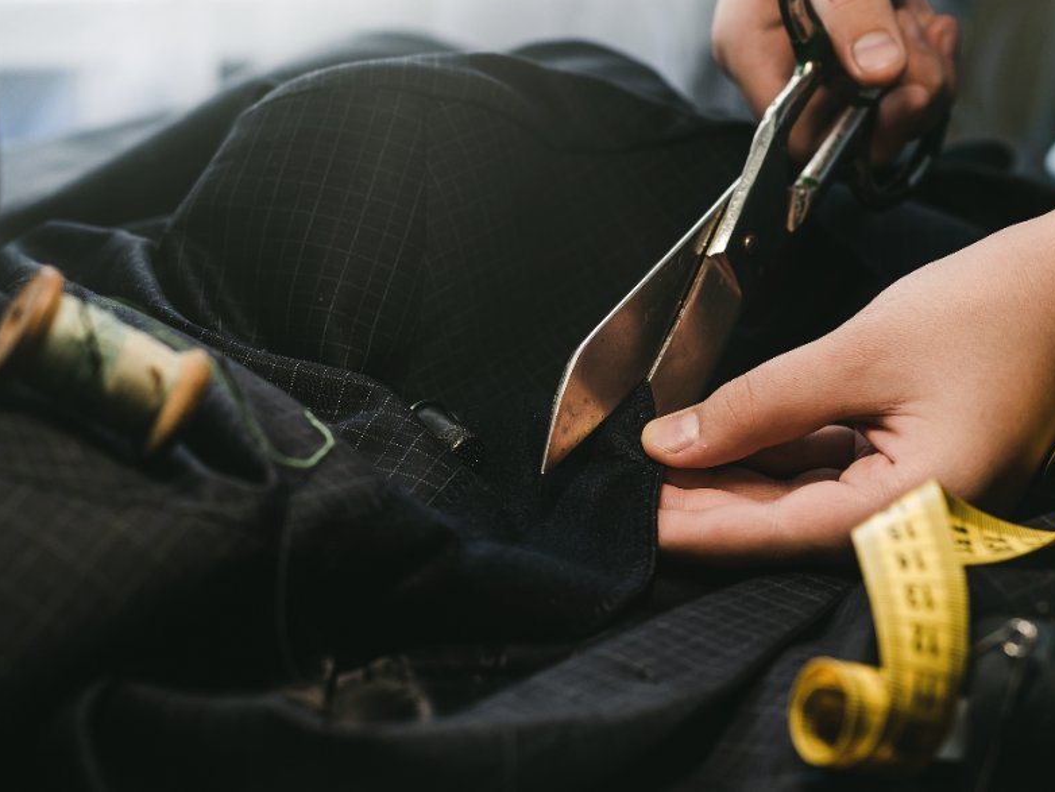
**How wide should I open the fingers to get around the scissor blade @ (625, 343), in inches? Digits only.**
0.7

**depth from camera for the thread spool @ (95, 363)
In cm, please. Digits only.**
34.0

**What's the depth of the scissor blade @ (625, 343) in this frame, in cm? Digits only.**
42.5

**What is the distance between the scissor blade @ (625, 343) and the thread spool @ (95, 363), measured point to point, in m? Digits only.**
0.137

